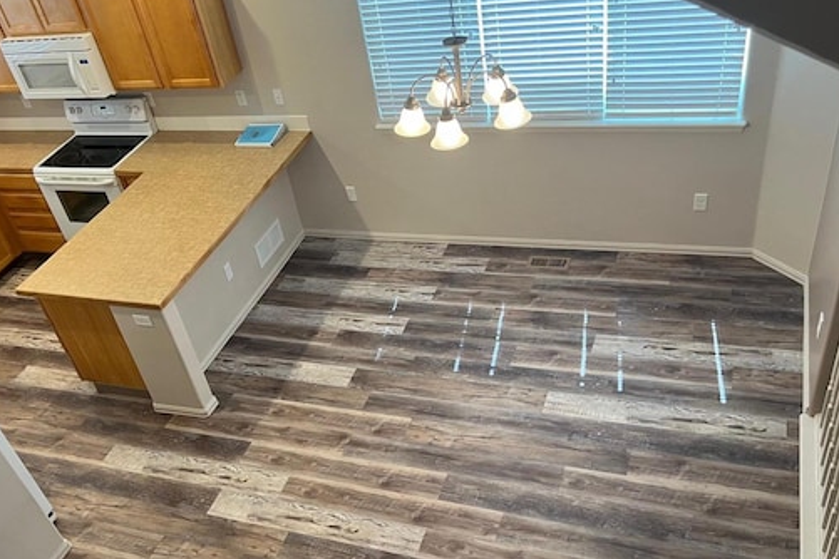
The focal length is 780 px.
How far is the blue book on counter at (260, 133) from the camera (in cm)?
541.0
